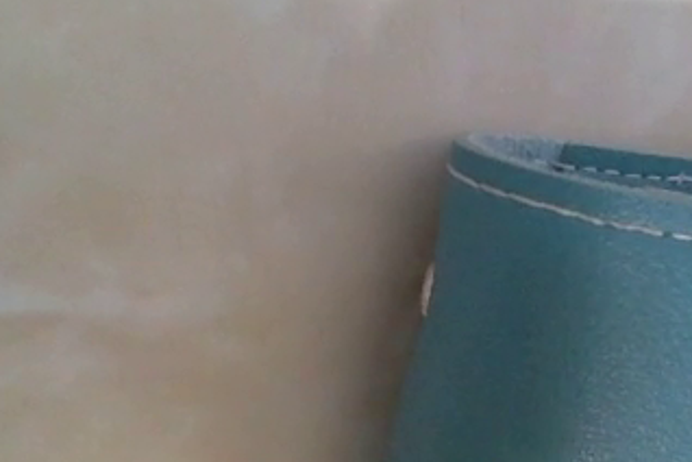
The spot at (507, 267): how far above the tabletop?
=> 0.017 m.
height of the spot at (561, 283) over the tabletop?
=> 0.021 m.
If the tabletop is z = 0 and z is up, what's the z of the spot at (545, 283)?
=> 0.020 m.
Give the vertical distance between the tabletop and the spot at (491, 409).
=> 0.018 m.
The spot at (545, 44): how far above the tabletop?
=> 0.000 m.
